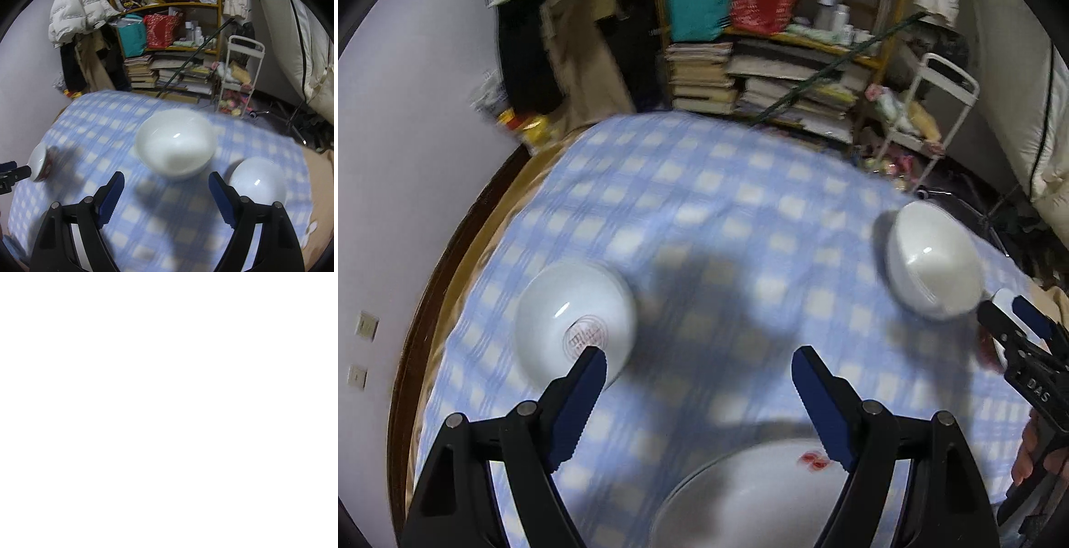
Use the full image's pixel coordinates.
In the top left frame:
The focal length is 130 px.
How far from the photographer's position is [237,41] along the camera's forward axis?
40.2 cm

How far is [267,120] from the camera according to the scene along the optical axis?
0.794 metres

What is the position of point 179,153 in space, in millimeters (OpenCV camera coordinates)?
(26, 29, 250)

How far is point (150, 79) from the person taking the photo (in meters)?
0.913

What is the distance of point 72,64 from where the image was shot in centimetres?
65.2

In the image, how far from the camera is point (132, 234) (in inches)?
6.44

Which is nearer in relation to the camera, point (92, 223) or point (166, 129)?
point (92, 223)

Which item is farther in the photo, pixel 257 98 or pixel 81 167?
pixel 257 98

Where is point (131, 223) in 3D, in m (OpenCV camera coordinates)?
(-0.059, 0.140, 0.176)

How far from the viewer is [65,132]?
31.5 centimetres

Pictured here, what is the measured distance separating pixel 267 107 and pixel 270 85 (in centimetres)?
21.9

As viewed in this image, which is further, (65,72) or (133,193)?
(65,72)

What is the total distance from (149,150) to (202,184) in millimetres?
114

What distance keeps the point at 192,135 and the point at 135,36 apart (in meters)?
0.785

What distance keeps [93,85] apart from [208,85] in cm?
93.5

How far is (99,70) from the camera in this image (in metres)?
0.813

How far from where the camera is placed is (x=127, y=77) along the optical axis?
942 mm
